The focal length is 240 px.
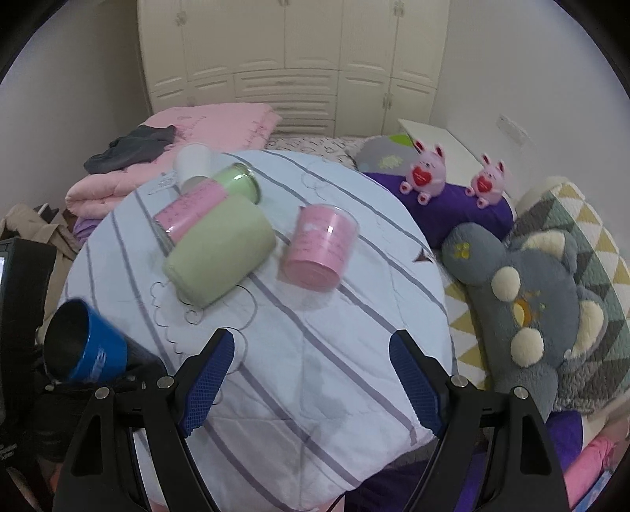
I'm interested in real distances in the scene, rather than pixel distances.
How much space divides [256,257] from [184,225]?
0.092 metres

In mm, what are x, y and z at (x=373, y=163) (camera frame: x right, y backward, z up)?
(300, -1058, 508)

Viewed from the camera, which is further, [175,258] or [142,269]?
[142,269]

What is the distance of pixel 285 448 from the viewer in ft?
0.513

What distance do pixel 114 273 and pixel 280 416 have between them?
0.283 metres

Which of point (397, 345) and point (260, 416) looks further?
point (260, 416)

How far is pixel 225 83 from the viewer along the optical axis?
55.32 inches

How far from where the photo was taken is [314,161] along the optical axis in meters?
0.411

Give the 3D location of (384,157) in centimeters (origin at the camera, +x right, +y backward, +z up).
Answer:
(35.5, -103.9, 53.9)

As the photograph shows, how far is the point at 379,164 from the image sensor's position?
102.8 centimetres

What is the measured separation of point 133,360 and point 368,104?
2059 millimetres

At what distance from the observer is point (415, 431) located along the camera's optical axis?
0.553 ft

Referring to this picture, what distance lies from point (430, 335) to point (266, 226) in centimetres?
19.8

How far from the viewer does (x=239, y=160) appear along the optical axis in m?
0.411

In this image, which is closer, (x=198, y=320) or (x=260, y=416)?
(x=260, y=416)

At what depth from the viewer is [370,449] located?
158mm

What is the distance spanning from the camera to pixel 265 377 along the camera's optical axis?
194 mm

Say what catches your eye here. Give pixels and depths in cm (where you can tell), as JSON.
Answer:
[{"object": "pale green cup", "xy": [219, 256], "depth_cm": 20.7}, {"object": "pink-and-green jar", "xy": [197, 205], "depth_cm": 24.7}, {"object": "blue cup", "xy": [85, 347]}, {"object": "pink cup", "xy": [319, 248], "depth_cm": 21.8}, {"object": "round striped table", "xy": [315, 374], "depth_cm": 19.7}, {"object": "white paper cup", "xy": [191, 166], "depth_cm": 31.0}]
